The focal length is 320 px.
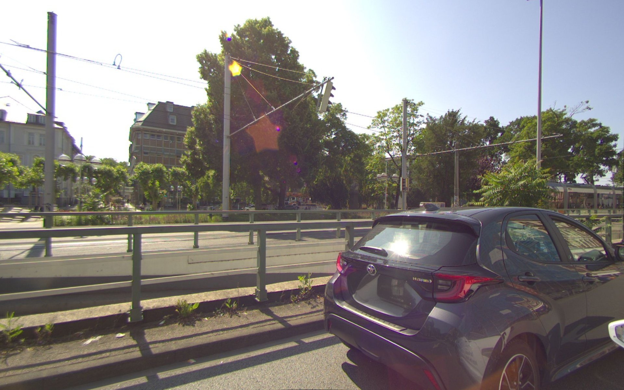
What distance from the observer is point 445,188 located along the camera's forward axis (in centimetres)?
3795

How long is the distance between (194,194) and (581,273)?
53091 mm

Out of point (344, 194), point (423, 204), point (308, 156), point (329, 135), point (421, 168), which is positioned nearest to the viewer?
point (308, 156)

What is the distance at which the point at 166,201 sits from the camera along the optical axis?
6255 centimetres

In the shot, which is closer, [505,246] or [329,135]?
[505,246]

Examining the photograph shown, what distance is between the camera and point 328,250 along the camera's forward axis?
2942 mm

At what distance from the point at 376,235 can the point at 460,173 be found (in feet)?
118

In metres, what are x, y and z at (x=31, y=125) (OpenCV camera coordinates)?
(-52.47, -12.81, 59.31)

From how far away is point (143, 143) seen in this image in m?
64.6

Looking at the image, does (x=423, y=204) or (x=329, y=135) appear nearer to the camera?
(x=423, y=204)

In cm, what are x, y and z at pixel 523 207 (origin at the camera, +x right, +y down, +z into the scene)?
(554, 26, 850)

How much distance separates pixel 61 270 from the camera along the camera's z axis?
21.7 ft

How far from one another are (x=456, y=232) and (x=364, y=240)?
2.04ft

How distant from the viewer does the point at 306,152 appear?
2434 cm

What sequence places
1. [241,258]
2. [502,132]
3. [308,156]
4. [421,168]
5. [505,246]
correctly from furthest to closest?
[502,132] → [421,168] → [308,156] → [241,258] → [505,246]

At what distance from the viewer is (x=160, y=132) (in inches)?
2591

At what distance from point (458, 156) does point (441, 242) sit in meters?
35.6

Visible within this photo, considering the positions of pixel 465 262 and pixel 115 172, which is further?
pixel 115 172

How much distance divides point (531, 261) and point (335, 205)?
59716mm

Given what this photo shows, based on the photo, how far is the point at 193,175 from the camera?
24251 mm

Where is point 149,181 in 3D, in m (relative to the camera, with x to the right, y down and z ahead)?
(-23.29, -2.12, 45.15)

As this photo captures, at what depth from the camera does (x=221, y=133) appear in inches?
857

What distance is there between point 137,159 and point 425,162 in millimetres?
55974
